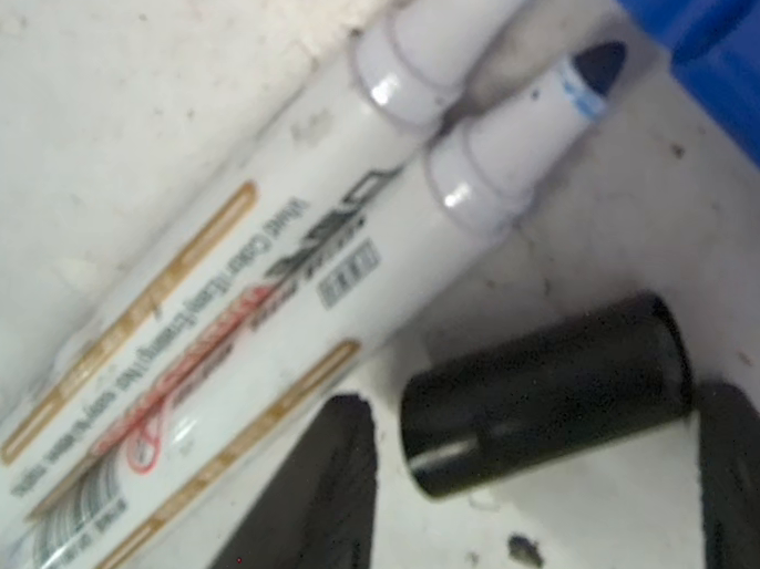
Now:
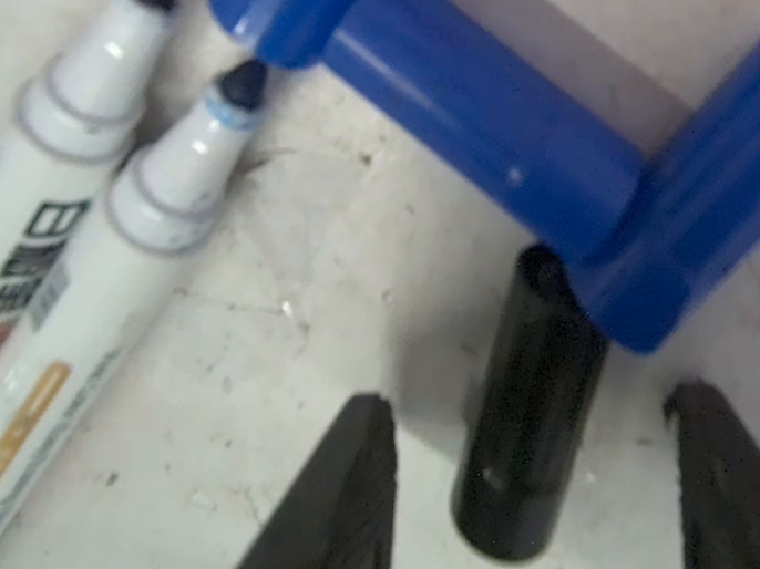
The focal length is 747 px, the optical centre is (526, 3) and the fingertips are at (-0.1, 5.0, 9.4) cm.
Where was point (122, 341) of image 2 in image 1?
[410, 323]
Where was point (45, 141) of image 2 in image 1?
[381, 103]
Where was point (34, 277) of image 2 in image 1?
[321, 241]
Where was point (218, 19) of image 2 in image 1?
out of view
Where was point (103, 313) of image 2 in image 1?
[404, 293]
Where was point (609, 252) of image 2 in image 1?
out of view
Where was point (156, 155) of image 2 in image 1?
[488, 132]
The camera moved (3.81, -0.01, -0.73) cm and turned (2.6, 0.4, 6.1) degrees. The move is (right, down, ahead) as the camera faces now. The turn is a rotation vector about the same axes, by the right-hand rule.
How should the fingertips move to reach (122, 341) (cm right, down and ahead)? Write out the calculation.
Match in image 1: (410, 323)
Lens distortion: small
With the camera's turn undone = (410, 323) rotated by (-2.6, -0.4, -6.1) degrees = (439, 375)
Parallax in x = 439 - 122 = 317 px
Pixels from centre = 439 - 526 = -87 px
Depth = (focal length · move right - pixels from centre · move ahead) / parallax = (747 · 3.81 - (-87) · (-0.73)) / 317 = (2846.07 - 63.51) / 317 = 2782.56 / 317 = 8.8 cm
Right of the camera ≈ -4.8 cm
Down from the camera ≈ 3.7 cm
Offset = (right, down, depth) - fingertips = (-4.8, 3.7, 8.8) - (-0.1, 5.0, 9.4) = (-4.7, -1.3, -0.6) cm
Between the fingers? maybe
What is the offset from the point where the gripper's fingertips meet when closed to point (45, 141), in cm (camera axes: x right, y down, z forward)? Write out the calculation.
Match in image 1: (381, 103)
Lens distortion: small
With the camera's turn undone = (381, 103) rotated by (-2.6, -0.4, -6.1) degrees = (388, 153)
Parallax in x = 388 - 45 = 343 px
Pixels from centre = 388 - 526 = -138 px
Depth = (focal length · move right - pixels from centre · move ahead) / parallax = (747 · 3.81 - (-138) · (-0.73)) / 343 = (2846.07 - 100.74) / 343 = 2745.33 / 343 = 8.0 cm
Right of the camera = (x - centre x) · depth / focal length = (45 - 526) · 8.0 / 747 = -5.2 cm
Down from the camera = (y - centre y) · depth / focal length = (141 - 3) · 8.0 / 747 = 1.5 cm
Offset = (right, down, depth) - fingertips = (-5.2, 1.5, 8.0) - (-0.1, 5.0, 9.4) = (-5.1, -3.5, -1.4) cm
Between the fingers? no
